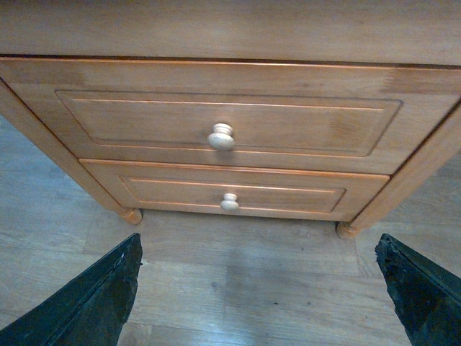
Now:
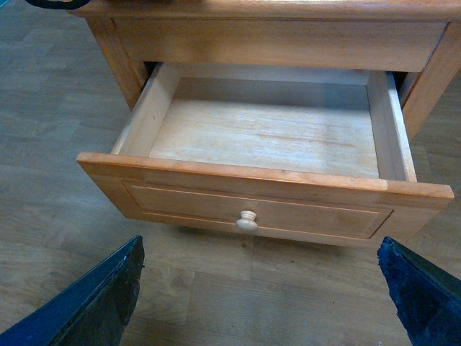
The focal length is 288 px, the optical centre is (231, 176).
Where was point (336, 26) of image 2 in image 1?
out of view
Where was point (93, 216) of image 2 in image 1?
[20, 255]
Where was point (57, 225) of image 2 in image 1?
out of view
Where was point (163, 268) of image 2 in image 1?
hidden
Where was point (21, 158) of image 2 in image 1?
out of view
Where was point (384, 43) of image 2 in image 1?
[440, 10]
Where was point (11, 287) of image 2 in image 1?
out of view
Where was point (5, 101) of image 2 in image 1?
out of view
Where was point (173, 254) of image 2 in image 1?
hidden
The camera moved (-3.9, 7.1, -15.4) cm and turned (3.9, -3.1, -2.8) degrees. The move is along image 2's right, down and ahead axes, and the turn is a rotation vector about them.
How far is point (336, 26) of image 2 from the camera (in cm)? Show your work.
Same point in image 1: out of view, so can't triangulate
Depth by eye ≈ 30.3 cm
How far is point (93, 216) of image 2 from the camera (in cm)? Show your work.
Same point in image 1: (20, 255)
Lens distortion: small
Corrected for the turn = (20, 255) rotated by (-3.9, 3.1, 2.8) degrees = (35, 263)
Disparity in x = 35 - 93 = -58 px
Pixels from centre = 35 - 231 = -196 px
Depth = (focal length * move right - pixels from centre * move ahead) / disparity = (288 * (-3.9) - (-196) * (-15.4)) / (-58) = (-1123.2 - 3018.4) / (-58) = -4141.6 / (-58) = 71.4 cm
